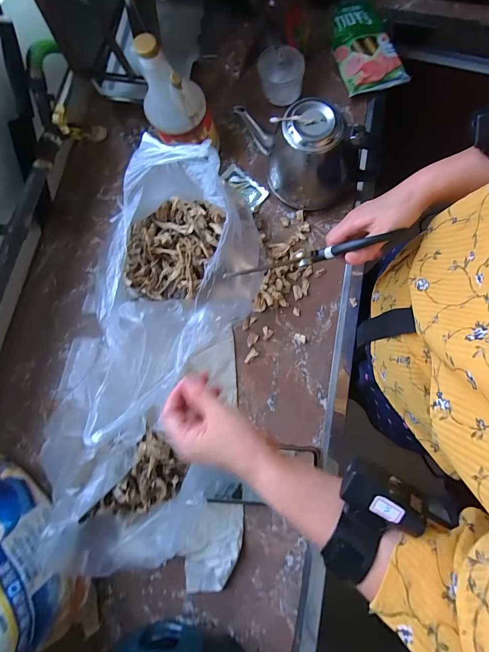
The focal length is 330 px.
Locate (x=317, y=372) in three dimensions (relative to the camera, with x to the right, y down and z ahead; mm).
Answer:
(120, 63, 517)

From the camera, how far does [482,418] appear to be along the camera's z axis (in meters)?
0.229

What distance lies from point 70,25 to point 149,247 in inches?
12.35

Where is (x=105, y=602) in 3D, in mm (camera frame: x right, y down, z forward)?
(-177, 362, 557)

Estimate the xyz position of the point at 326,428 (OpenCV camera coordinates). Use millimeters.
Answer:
(132, 145, 512)

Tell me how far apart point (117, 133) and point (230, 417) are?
0.557 meters

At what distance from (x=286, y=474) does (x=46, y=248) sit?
1.747 feet

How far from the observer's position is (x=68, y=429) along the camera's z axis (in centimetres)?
46.2

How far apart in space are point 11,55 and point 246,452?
0.585 m

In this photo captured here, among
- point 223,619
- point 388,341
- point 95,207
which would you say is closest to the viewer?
point 388,341

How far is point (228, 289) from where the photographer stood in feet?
1.509

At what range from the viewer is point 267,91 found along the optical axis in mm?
514

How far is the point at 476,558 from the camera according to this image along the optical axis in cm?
24.6

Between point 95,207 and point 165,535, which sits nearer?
point 165,535

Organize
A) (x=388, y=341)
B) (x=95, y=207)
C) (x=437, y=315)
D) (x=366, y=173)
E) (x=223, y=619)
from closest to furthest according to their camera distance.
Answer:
(x=437, y=315), (x=388, y=341), (x=366, y=173), (x=223, y=619), (x=95, y=207)

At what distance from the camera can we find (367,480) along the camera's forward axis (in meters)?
0.277

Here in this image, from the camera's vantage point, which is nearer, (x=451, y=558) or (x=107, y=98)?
(x=451, y=558)

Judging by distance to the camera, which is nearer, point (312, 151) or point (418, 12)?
point (312, 151)

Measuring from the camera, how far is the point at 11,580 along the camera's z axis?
17.73 inches

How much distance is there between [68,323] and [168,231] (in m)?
0.222

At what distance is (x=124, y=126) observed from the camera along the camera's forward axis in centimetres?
59.1

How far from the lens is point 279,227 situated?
0.534m

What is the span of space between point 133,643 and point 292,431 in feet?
0.939
